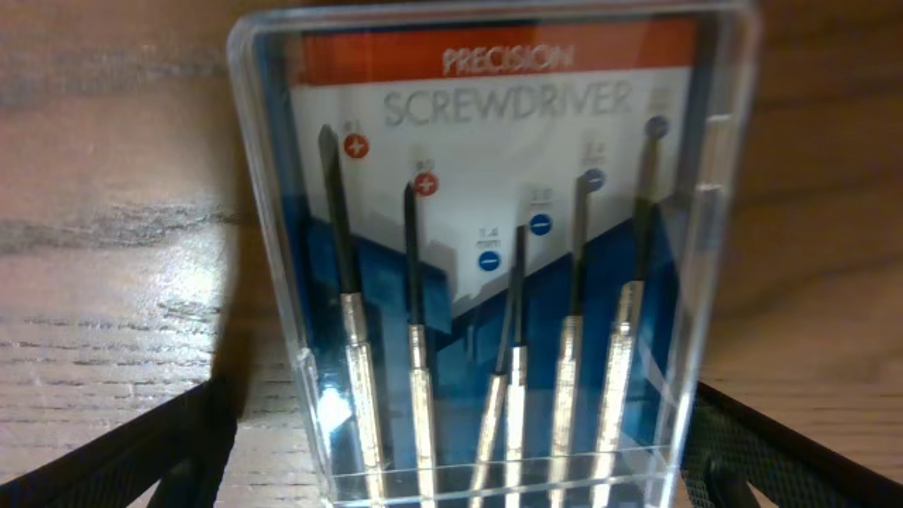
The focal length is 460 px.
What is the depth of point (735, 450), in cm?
7.2
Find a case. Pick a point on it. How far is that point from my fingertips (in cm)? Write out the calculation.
Where the fingertips would meet: at (446, 420), depth ≈ 9.5 cm
Case: at (490, 140), depth ≈ 7.4 cm
Forward = object depth - fingertip depth = 7.4 - 9.5 = -2.1 cm
Right of the fingertips ≈ 0.7 cm
Down from the fingertips ≈ -5.3 cm
Straight-line distance = sqrt(forward^2 + right^2 + down^2) = sqrt((-2.1)^2 + 0.7^2 + (-5.3)^2) = 5.7 cm
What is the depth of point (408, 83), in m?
0.07
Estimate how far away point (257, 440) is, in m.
0.10
